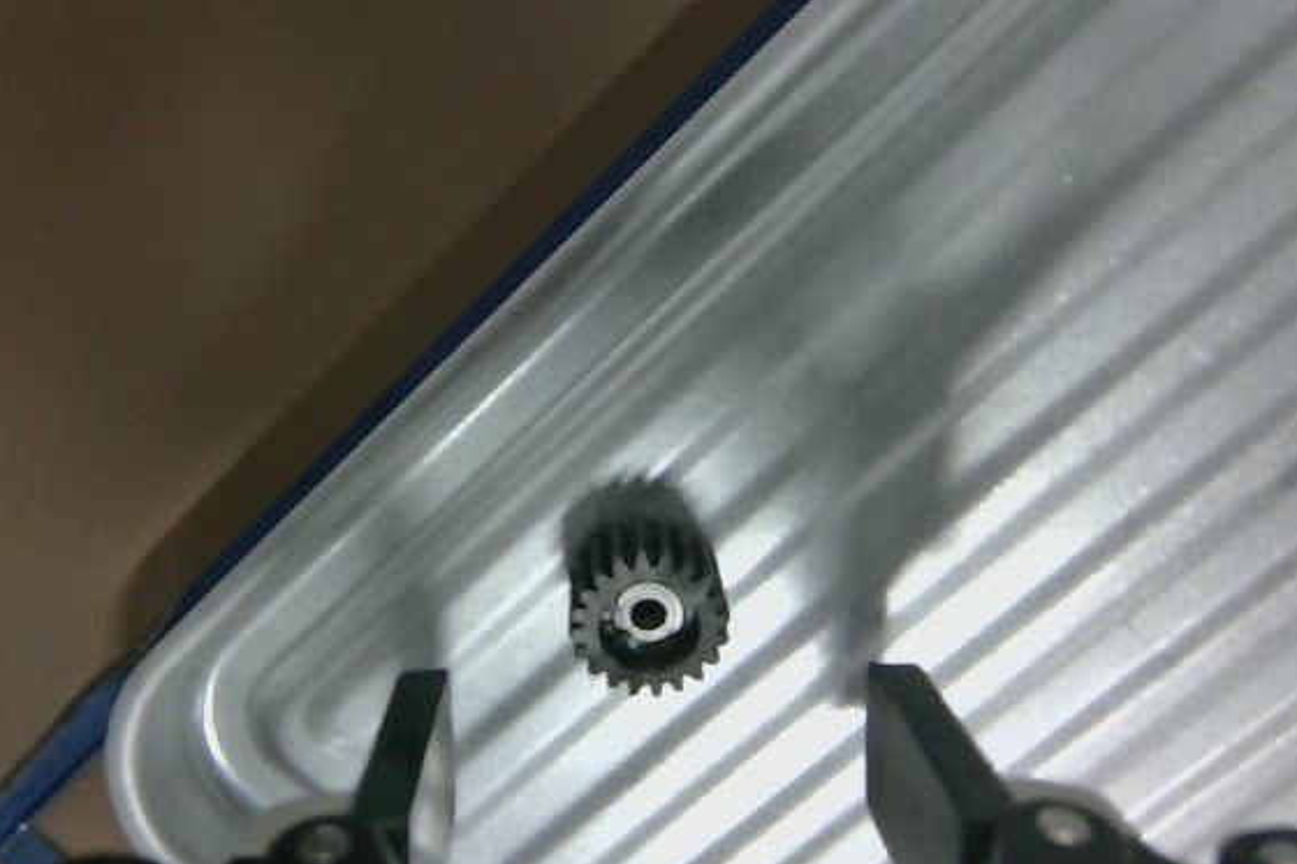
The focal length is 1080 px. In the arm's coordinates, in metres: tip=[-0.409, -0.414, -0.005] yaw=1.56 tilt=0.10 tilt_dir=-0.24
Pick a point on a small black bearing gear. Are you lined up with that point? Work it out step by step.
Small black bearing gear: pixel (651, 612)
Where the gripper would land: (655, 718)
Offset right in the image ≈ 0.000 m
Offset up in the image ≈ 0.020 m
Image right, in the arm's axes = (cos(yaw), sin(yaw)) = (cos(1.56), sin(1.56)) = (0.011, 1.000)
Image up, in the arm's axes = (-sin(yaw), cos(yaw)) = (-1.000, 0.011)
Move = offset right × image right + offset up × image up = 0.000 × (0.011, 1.000) + 0.020 × (-1.000, 0.011) = (-0.020, 0.000) m
Goal = tip + move = (-0.409, -0.414) + (-0.020, 0.000) = (-0.429, -0.414) m
Length of the move = √((-0.020)² + 0.000²) = 0.02000 m
Lined up (within 0.02 m)? 0.02000 ≥ 0.02, so no
